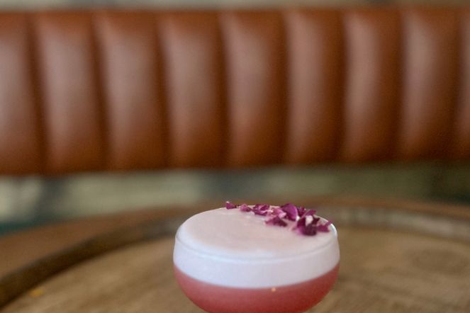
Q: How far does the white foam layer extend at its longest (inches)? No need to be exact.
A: 3
